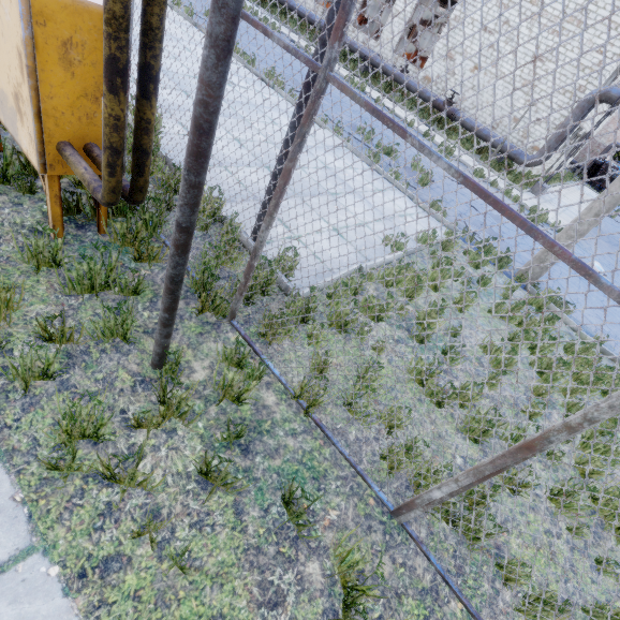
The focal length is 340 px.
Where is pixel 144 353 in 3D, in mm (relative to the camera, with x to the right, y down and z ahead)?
(-1460, 388, 3097)

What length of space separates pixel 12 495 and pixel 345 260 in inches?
183

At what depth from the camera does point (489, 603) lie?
8.97ft

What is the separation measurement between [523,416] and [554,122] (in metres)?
24.0

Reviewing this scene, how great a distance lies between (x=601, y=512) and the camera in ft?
12.7

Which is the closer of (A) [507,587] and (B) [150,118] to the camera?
(B) [150,118]

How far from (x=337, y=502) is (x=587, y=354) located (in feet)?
20.7

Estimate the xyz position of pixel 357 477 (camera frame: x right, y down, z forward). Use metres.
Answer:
(0.44, 1.51, 3.05)

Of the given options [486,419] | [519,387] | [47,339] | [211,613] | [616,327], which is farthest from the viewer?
[616,327]

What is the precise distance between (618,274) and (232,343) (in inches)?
665

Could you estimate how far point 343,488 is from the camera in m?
2.94

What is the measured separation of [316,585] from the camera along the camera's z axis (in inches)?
93.8

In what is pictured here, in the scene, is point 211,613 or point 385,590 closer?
point 211,613

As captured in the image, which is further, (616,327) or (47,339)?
(616,327)

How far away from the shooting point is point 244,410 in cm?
309

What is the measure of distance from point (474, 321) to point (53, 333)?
585cm

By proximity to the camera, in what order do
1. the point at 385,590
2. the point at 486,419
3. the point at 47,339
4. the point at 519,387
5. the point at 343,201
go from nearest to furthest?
the point at 385,590, the point at 47,339, the point at 486,419, the point at 519,387, the point at 343,201

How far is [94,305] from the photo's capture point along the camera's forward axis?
3.24 metres

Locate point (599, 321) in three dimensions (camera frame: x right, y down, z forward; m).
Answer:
(7.53, 0.30, 8.63)

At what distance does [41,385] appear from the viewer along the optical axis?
8.55 ft

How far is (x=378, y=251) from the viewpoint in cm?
629

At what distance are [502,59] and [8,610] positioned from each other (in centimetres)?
2974

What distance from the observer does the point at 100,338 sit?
120 inches
